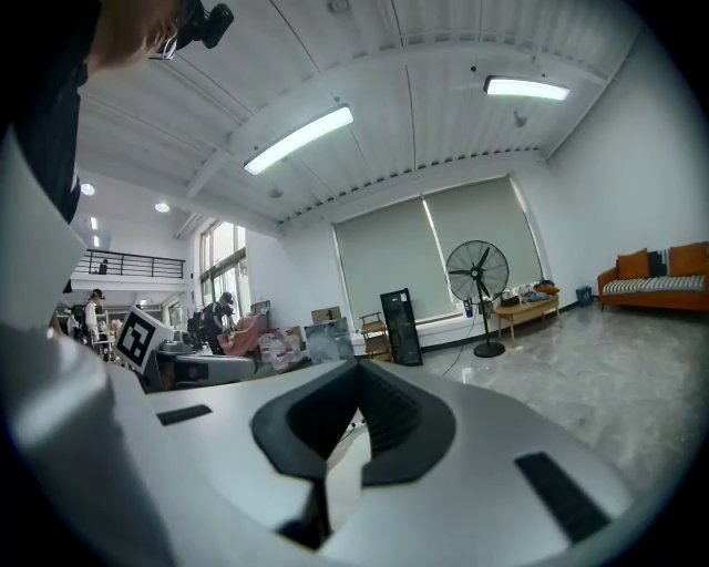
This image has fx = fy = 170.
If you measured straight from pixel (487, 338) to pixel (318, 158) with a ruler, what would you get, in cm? 325.9 cm
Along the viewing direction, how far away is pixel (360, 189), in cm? 276.8 cm
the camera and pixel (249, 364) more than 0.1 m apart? yep
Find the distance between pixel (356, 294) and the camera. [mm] 3024 mm
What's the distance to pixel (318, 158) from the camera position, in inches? 74.6 in
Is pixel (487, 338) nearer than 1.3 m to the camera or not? nope
